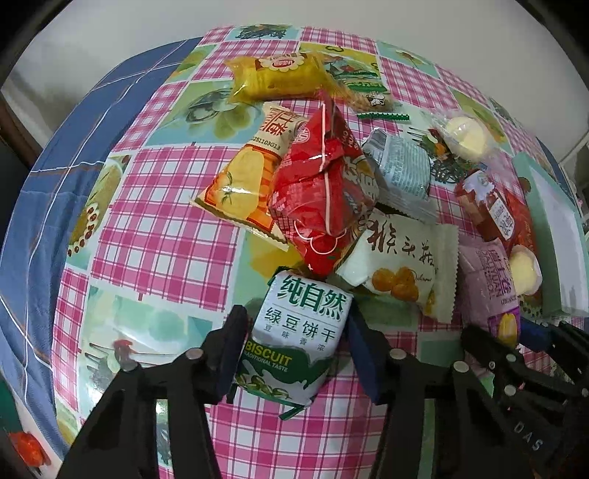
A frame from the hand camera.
how far away is the yellow pack at <280, 74> from the orange pack at <247, 184>
=> Roughly 12.9 cm.
In this picture, how far from the camera is the orange pack at <247, 184>?
=> Roughly 11.9 cm.
The cream pack at <401, 265> is how far from the camera?
=> Roughly 11.8 cm.
